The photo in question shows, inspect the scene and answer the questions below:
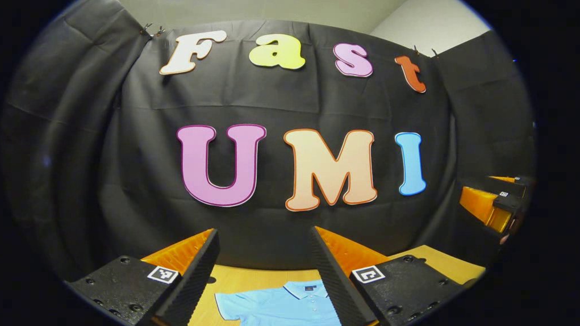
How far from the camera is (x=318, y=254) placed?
0.126 m

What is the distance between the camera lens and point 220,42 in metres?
0.587

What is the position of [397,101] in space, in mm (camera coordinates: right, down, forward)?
(483, -289, 650)

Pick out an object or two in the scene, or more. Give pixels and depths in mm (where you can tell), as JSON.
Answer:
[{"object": "wooden table", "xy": [238, 277], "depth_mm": 505}, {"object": "light blue polo shirt", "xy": [278, 317]}]

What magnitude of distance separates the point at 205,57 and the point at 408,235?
1.242m

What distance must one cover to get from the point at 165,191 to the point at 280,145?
0.453m

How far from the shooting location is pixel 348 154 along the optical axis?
59.8 centimetres

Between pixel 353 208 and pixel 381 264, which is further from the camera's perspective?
pixel 353 208

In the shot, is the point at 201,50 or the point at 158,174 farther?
the point at 201,50

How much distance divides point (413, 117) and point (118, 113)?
132.8 cm

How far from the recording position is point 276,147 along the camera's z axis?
22.61 inches

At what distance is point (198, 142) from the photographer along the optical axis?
1.764 feet

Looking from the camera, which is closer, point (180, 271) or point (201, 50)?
point (180, 271)

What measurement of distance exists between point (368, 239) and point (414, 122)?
591mm

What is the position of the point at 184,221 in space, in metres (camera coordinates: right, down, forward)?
(-0.368, 0.248, 0.544)

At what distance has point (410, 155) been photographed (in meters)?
0.632

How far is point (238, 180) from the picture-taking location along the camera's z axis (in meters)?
0.547

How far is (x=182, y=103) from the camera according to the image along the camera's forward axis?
0.553 metres
